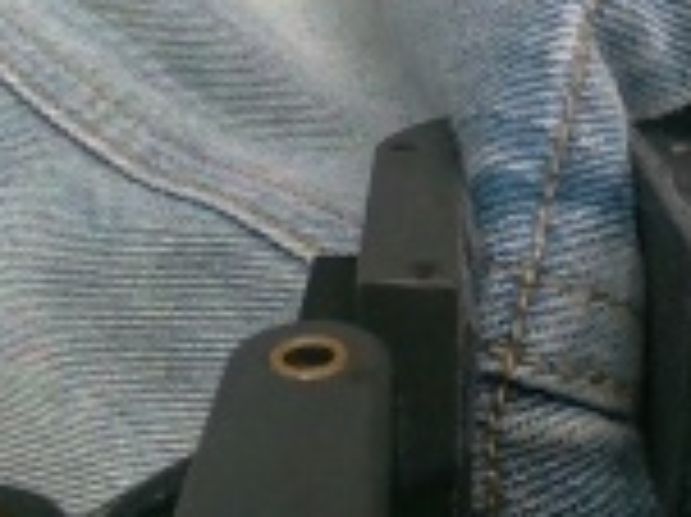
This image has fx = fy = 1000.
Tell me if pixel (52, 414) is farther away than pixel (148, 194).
no
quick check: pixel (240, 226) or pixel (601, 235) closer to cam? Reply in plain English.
Pixel (601, 235) sits closer.
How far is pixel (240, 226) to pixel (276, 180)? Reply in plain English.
Approximately 1.4 cm.
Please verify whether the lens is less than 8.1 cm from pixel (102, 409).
no
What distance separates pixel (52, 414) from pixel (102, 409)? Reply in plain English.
My estimate is 0.5 cm.
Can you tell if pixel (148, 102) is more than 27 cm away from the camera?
no
